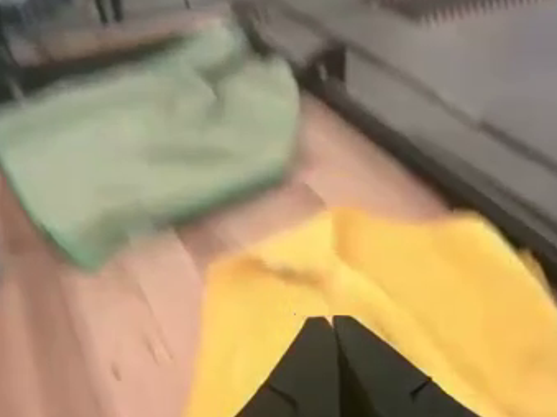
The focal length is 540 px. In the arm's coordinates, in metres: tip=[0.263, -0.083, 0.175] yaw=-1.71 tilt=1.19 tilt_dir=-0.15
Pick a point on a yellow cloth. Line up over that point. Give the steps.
Yellow cloth: at (431, 281)
Where the gripper would land: below the image
Error right in the image: about 0.110 m
Error up in the image: about 0.208 m
Image right, in the arm's axes = (cos(yaw), sin(yaw)) = (cos(-1.71), sin(-1.71)) = (-0.139, -0.990)
Image up, in the arm's axes = (-sin(yaw), cos(yaw)) = (0.990, -0.139)
Move = error right * image right + error up * image up = 0.110 * (-0.139, -0.990) + 0.208 * (0.990, -0.139) = (0.191, -0.138) m
New position = tip + move = (0.263, -0.083) + (0.191, -0.138) = (0.454, -0.221) m
Distance to move = sqrt(0.191^2 + (-0.138)^2) = 0.236 m
Lined up before the move (within 0.02 m)? 0.236 >= 0.02, so no
